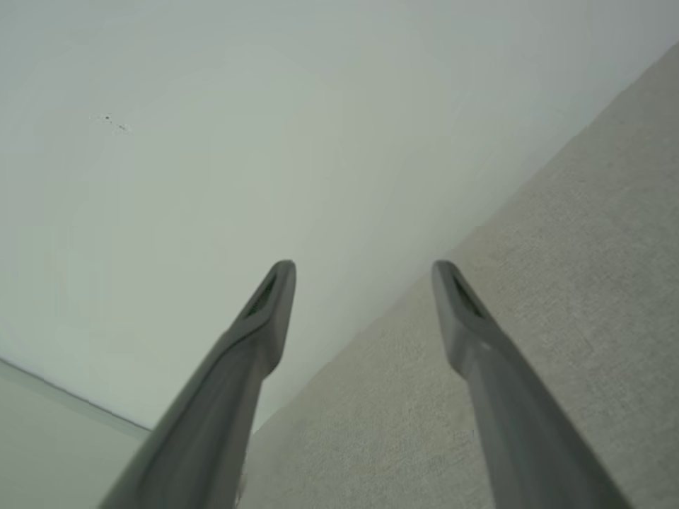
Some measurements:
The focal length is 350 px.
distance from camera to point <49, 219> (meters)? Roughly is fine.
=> Depth: 0.70 meters.
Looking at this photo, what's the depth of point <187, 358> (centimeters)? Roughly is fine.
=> Roughly 84 centimeters.
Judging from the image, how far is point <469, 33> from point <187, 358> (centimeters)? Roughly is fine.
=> I get 86 centimeters.
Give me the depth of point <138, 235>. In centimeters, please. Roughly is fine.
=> About 69 centimeters from the camera.
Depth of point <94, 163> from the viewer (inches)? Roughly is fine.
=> About 25 inches from the camera.
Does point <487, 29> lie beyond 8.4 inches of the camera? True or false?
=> True.
